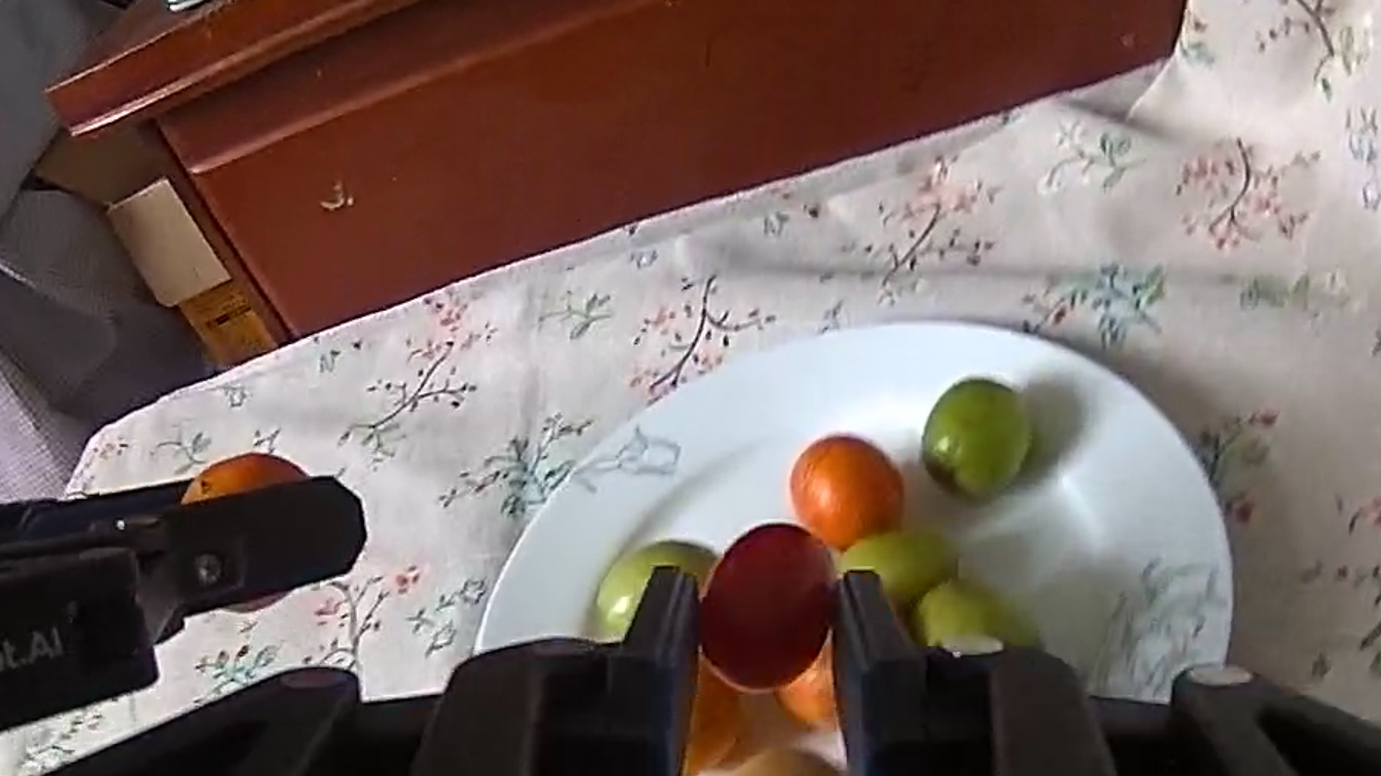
After img = np.flipud(img), which side of the green fruit near (977, 436) is the small red tomato near (767, 605) on, left or right? -> Left
Would it be correct to say the small red tomato near (767, 605) sits farther from the lens than the small orange fruit near (844, 490)? -> No
